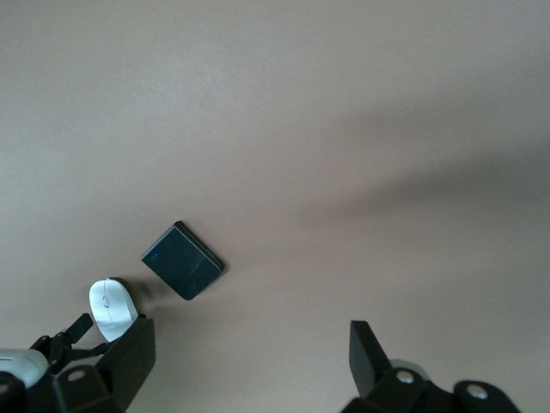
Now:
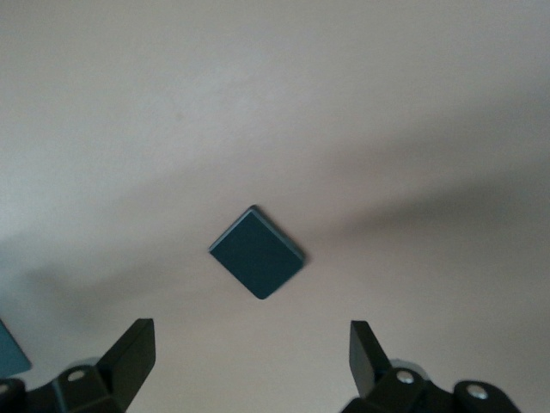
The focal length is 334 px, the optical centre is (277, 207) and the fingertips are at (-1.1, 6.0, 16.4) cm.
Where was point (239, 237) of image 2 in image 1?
[165, 248]
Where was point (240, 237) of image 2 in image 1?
[166, 249]
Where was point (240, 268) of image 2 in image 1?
[168, 274]
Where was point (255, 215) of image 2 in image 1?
[179, 230]
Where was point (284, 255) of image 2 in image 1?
[204, 265]
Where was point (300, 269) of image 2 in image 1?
[220, 275]
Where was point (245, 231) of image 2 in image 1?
[170, 243]
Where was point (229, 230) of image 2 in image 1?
[156, 242]
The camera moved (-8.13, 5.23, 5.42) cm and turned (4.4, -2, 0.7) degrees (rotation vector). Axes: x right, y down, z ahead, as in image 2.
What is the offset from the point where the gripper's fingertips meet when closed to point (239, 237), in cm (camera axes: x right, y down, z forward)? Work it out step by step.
In image 1: (165, 248)
Lens distortion: small
Without the rotation = (165, 248) rotated by (-4.4, 2, -0.7) degrees = (177, 275)
Disparity in x = 177 - 239 = -62 px
Pixels from centre = 177 - 277 = -100 px
Depth = (focal length * move right - pixels from centre * move ahead) / disparity = (334 * (-8.13) - (-100) * 5.42) / (-62) = (-2715.42 - (-542)) / (-62) = -2173.42 / (-62) = 35.1 cm
Right of the camera = (x - centre x) * depth / focal length = (239 - 277) * 35.1 / 334 = -4.0 cm
Down from the camera = (y - centre y) * depth / focal length = (237 - 207) * 35.1 / 334 = 3.2 cm
Offset = (right, down, depth) - fingertips = (-4.0, 3.2, 35.1) - (-1.1, 6.0, 16.4) = (-2.9, -2.8, 18.7) cm
Between the fingers? no
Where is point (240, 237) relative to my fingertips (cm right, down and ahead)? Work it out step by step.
In image 1: (166, 249)
Lens distortion: small
Without the rotation = (166, 249) rotated by (-4.4, 2, -0.7) degrees = (178, 276)
Disparity in x = 178 - 240 = -62 px
Pixels from centre = 178 - 277 = -99 px
Depth = (focal length * move right - pixels from centre * move ahead) / disparity = (334 * (-8.13) - (-99) * 5.42) / (-62) = (-2715.42 - (-536.58)) / (-62) = -2178.84 / (-62) = 35.1 cm
Right of the camera = (x - centre x) * depth / focal length = (240 - 277) * 35.1 / 334 = -3.9 cm
Down from the camera = (y - centre y) * depth / focal length = (237 - 207) * 35.1 / 334 = 3.2 cm
Offset = (right, down, depth) - fingertips = (-3.9, 3.2, 35.1) - (-1.1, 6.0, 16.4) = (-2.8, -2.8, 18.7) cm
Between the fingers? no
